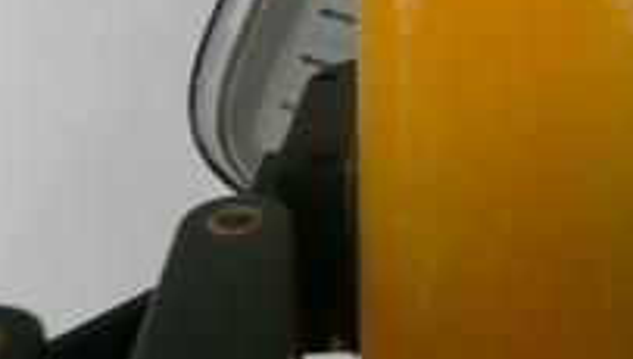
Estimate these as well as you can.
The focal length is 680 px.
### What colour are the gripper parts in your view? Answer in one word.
Black

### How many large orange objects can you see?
Just one

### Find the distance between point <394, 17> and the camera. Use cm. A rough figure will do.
The depth is 7 cm.

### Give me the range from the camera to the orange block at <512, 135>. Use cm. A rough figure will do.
It's roughly 7 cm from the lens.

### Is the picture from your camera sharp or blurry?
It is rather blurry, with soft edges and little fine detail.

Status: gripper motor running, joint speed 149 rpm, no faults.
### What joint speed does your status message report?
149 rpm

